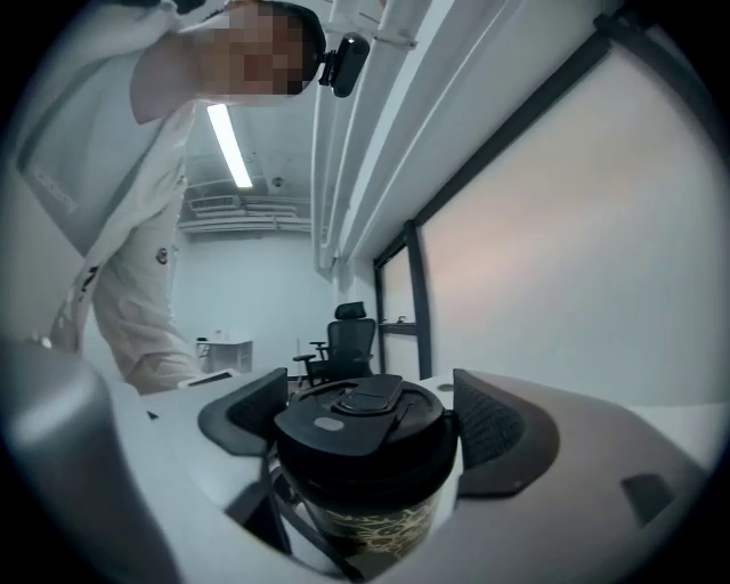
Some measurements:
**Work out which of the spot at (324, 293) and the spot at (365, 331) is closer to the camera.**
the spot at (365, 331)

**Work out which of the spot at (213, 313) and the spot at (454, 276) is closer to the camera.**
the spot at (454, 276)

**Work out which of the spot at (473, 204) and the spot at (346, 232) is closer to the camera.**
the spot at (473, 204)

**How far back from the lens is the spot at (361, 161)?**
0.92 meters

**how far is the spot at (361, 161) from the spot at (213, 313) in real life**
3.10 meters

